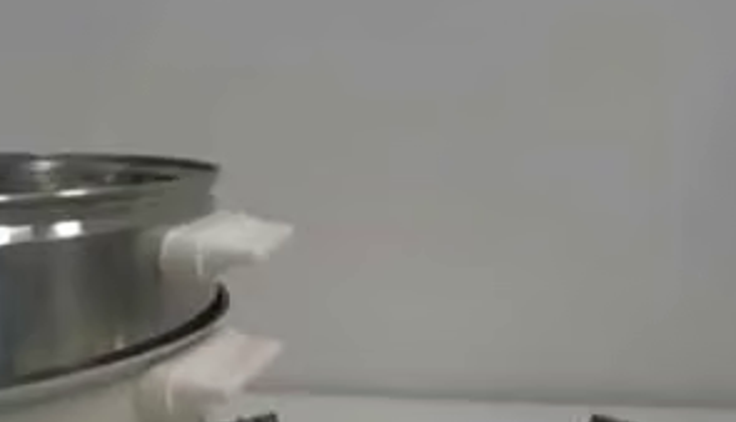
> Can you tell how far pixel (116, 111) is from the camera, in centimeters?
It's 71.9 centimeters away.
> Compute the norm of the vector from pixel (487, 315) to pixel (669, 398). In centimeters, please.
~16.7 centimeters
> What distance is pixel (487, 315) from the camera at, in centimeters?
That's 68.5 centimeters.
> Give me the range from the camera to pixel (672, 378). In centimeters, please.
Its depth is about 66.6 centimeters.
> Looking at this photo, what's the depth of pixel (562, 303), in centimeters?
Its depth is about 67.5 centimeters.
